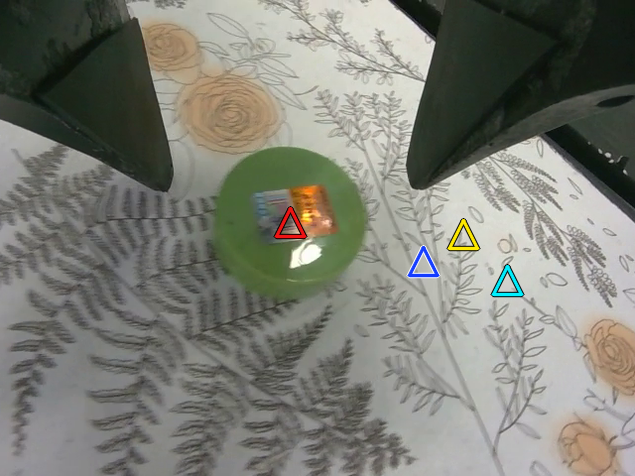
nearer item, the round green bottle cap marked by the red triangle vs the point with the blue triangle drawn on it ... The round green bottle cap marked by the red triangle.
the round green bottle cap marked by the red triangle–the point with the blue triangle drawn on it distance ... 6.3cm.
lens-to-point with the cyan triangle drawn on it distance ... 16.9cm.
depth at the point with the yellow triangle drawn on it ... 17.2cm.
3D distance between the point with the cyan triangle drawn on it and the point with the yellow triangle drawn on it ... 2.3cm.
